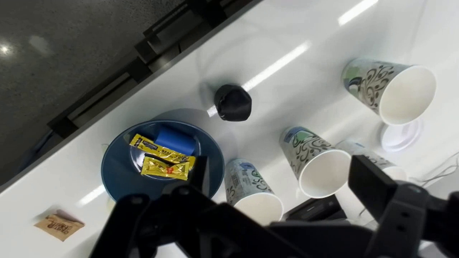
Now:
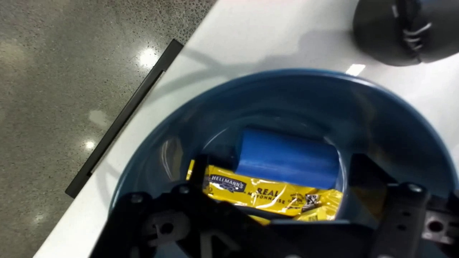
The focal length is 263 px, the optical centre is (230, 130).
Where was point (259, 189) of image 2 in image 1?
[163, 150]
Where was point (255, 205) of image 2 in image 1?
[160, 156]
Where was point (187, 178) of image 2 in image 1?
[132, 140]
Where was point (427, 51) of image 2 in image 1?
[227, 120]
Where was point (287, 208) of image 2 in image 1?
[173, 160]
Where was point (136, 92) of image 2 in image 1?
[107, 78]
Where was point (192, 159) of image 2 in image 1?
[136, 133]
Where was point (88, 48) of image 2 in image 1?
out of view
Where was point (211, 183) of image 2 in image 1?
[142, 144]
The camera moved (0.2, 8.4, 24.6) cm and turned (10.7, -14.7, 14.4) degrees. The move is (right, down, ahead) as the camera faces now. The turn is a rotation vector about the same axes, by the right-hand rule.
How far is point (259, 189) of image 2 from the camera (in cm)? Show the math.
Match in image 1: (163, 150)
Lens distortion: small
Corrected for the turn = (163, 150) rotated by (-10.7, 14.7, -14.4) degrees = (244, 207)
Parallax in y = 207 - 189 = 18 px
Pixels from centre = 207 - 130 = 77 px
Depth = (focal length · move down - pixels from centre · move ahead) / parallax = (263 · 8.4 - 77 · 24.6) / 18 = (2209.2 - 1894.2) / 18 = 315 / 18 = 17.5 cm
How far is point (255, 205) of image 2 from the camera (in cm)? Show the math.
Match in image 1: (160, 156)
Lens distortion: small
Corrected for the turn = (160, 156) rotated by (-10.7, 14.7, -14.4) degrees = (242, 214)
Parallax in x = 242 - 255 = -13 px
Pixels from centre = 242 - 230 = 12 px
Depth = (focal length · move right - pixels from centre · move ahead) / parallax = (263 · 0.2 - 12 · 24.6) / (-13) = (52.6 - 295.2) / (-13) = -242.6 / (-13) = 18.7 cm
